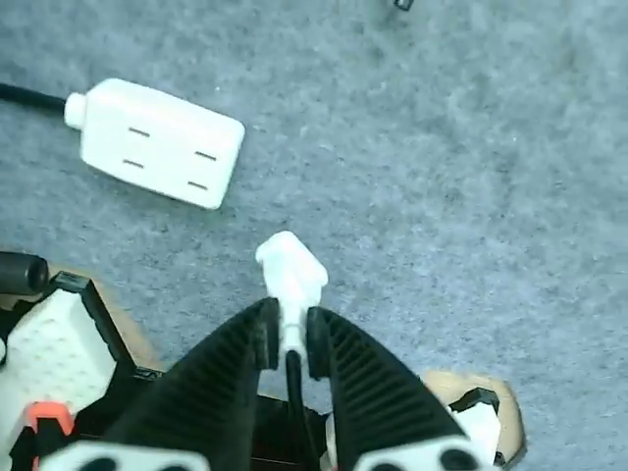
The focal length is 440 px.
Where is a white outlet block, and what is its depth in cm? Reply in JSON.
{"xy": [158, 144], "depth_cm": 14.2}
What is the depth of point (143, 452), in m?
0.073
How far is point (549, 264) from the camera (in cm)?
20.5
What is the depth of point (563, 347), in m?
0.239
